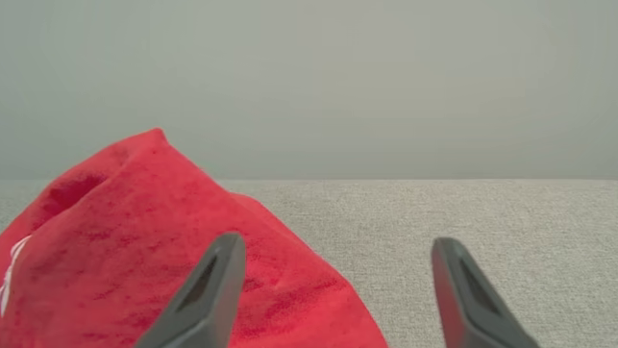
how far is it the spot at pixel 486,161 to the spot at pixel 157,51
[A] 0.41 meters
[B] 0.66 meters
A

The spot at pixel 473,196 and the spot at pixel 506,76: distance?
[A] 0.32 meters
[B] 0.21 meters
B

Check whether the spot at pixel 327,193 lies at a greater depth than the spot at pixel 506,76.
[A] No
[B] Yes
A

what's the real distance the spot at pixel 236,88 to the spot at pixel 282,24
[A] 0.09 meters
[B] 0.20 meters
A

